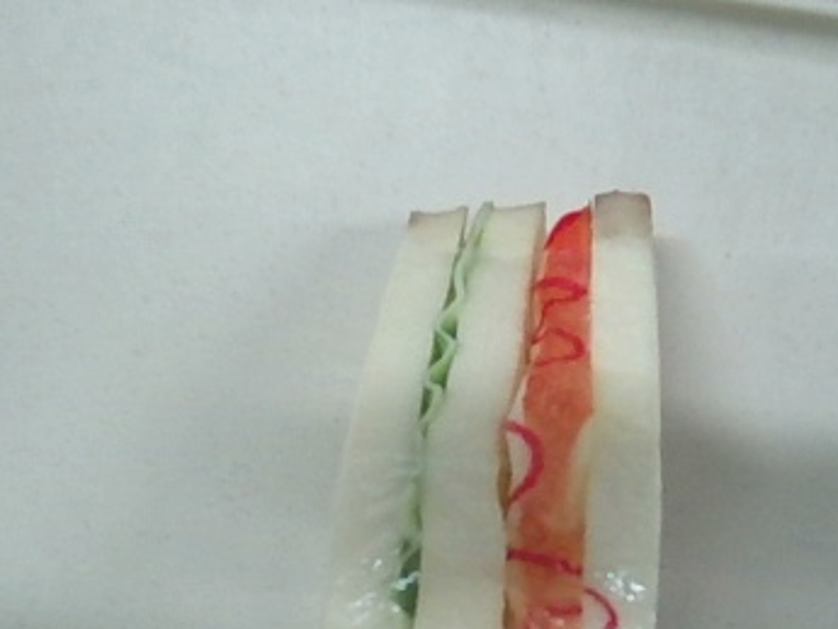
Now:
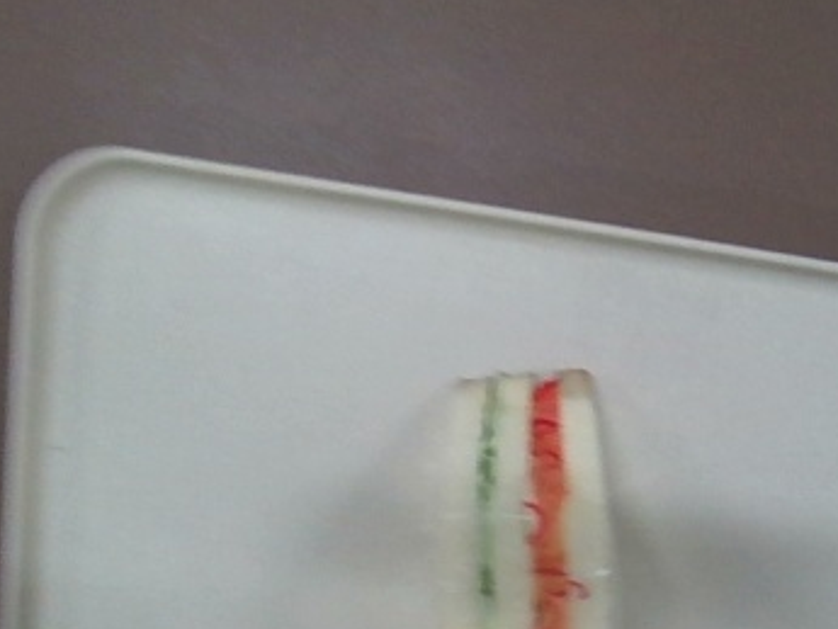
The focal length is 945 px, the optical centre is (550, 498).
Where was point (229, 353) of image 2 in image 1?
[77, 209]
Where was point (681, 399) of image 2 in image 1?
[788, 275]
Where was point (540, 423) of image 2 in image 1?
[550, 286]
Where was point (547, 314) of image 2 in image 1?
[574, 137]
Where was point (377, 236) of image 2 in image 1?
[299, 11]
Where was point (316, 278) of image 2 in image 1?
[206, 83]
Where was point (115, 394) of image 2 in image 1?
out of view
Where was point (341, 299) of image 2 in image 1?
[246, 118]
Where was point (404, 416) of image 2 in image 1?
[351, 306]
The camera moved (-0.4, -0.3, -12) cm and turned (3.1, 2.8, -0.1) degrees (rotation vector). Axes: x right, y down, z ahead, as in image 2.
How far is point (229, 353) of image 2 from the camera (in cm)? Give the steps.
In image 1: (77, 209)
Lens distortion: small
Corrected for the turn = (77, 209) rotated by (-3.1, -2.8, 0.1) degrees = (26, 256)
Shift in x = 26 − 229 = -203 px
Pixels from centre = 26 − 550 = -524 px
Depth = (focal length × move right − pixels from centre × move ahead) / shift = (945 × (-0.4) − (-524) × (-12)) / (-203) = (-378 − 6288) / (-203) = -6666 / (-203) = 32.8 cm
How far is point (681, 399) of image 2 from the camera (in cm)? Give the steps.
In image 1: (788, 275)
Lens distortion: small
Corrected for the turn = (788, 275) rotated by (-3.1, -2.8, 0.1) degrees = (737, 331)
Shift in y = 331 − 399 = -68 px
Pixels from centre = 331 − 498 = -167 px
Depth = (focal length × move down − pixels from centre × move ahead) / shift = (945 × (-0.3) − (-167) × (-12)) / (-68) = (-283.5 − 2004) / (-68) = -2287.5 / (-68) = 33.6 cm
